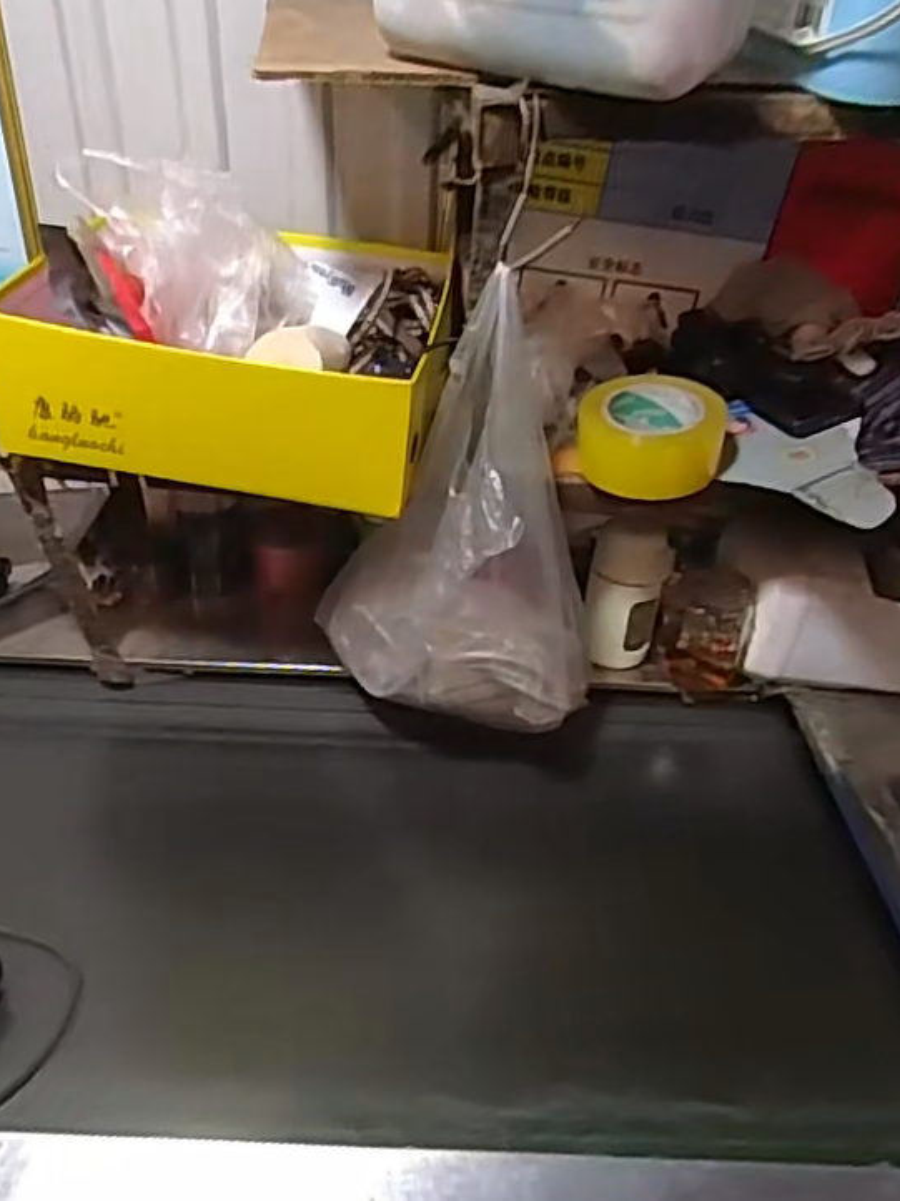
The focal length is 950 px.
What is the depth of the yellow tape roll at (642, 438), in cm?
81.4
